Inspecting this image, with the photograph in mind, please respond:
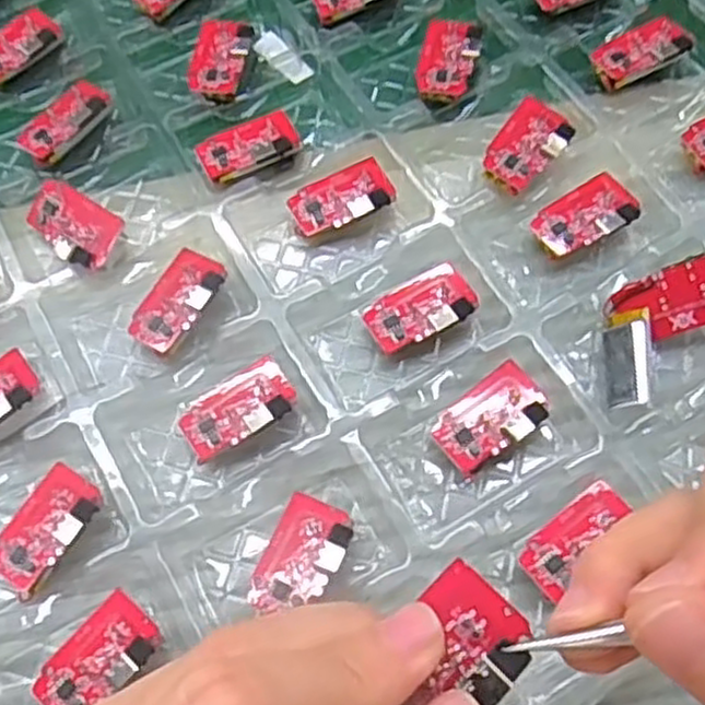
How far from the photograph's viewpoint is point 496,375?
26.0cm

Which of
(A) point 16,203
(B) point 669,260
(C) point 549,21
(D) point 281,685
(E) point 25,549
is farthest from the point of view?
(C) point 549,21

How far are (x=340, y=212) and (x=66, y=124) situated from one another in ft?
0.356

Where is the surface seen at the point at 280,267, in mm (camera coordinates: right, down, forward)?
(-25, -29, 284)

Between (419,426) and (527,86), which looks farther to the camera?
(527,86)

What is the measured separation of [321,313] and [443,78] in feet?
0.339

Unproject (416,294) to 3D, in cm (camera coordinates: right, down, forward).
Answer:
(2.1, -1.9, 27.0)

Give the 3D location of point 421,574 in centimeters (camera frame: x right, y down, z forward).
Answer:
(1.9, 6.2, 22.9)

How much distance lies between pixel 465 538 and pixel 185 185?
0.160 m

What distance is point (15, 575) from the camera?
9.36 inches

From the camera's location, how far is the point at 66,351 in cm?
27.0

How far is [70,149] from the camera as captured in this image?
0.303 m

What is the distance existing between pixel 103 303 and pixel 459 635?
0.182 m

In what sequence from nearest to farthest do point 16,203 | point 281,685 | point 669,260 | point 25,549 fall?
1. point 281,685
2. point 25,549
3. point 669,260
4. point 16,203

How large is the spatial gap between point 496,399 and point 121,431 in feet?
0.392

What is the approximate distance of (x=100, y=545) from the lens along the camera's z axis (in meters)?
0.246

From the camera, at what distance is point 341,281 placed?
282 millimetres

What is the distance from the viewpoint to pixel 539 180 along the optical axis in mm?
287

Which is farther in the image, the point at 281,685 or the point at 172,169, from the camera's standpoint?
the point at 172,169

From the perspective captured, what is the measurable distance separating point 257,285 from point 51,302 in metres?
0.074

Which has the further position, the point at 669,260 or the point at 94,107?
the point at 94,107

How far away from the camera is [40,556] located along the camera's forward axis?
0.238 meters

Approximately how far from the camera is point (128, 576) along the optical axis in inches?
9.45
